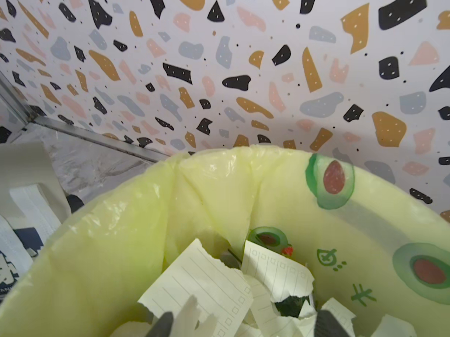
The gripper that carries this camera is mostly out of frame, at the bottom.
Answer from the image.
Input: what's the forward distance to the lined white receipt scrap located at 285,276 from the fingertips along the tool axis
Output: 0.105 m
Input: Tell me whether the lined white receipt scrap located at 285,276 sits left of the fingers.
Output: no
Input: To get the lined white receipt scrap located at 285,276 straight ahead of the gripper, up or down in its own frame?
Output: down
